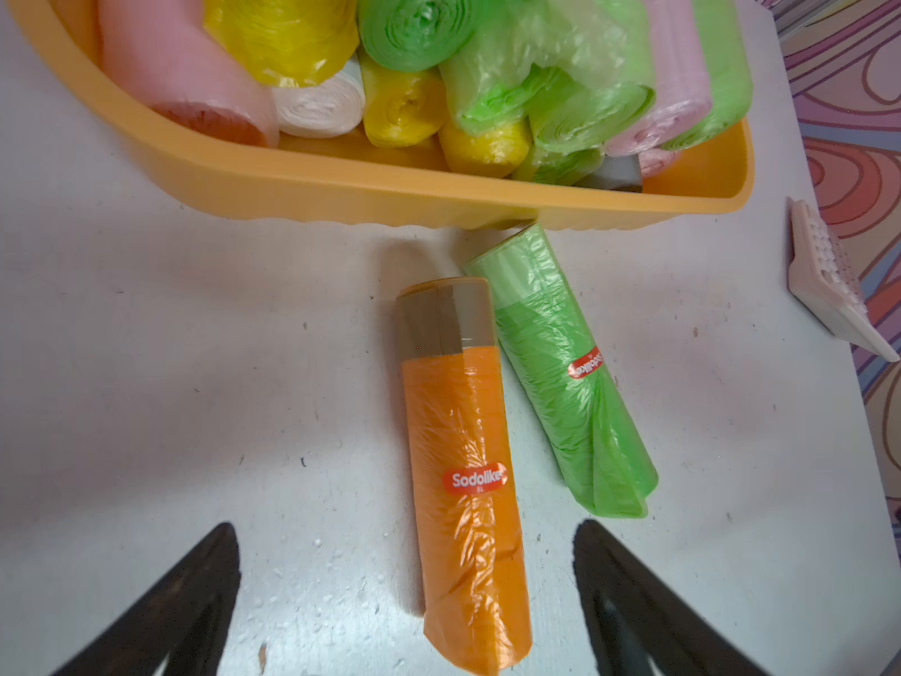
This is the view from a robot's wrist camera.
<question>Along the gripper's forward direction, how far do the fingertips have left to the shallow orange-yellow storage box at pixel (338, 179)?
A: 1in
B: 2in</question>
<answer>B</answer>
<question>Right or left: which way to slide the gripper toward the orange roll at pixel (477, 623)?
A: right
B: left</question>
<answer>A</answer>
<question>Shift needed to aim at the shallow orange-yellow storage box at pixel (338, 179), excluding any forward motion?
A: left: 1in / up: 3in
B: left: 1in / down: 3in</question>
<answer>A</answer>
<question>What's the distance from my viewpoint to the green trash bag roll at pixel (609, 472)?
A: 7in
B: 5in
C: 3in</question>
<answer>A</answer>
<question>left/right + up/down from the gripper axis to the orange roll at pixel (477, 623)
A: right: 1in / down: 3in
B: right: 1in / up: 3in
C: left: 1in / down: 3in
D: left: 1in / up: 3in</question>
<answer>A</answer>
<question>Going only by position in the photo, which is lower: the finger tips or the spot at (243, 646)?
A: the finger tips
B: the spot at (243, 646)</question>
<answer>B</answer>
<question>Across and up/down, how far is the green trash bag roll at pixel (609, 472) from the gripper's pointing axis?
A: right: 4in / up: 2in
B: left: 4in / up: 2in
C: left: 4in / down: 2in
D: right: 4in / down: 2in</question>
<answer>D</answer>
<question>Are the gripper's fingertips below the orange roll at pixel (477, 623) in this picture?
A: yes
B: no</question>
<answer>B</answer>
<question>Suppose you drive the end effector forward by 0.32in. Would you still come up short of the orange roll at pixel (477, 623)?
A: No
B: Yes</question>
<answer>B</answer>
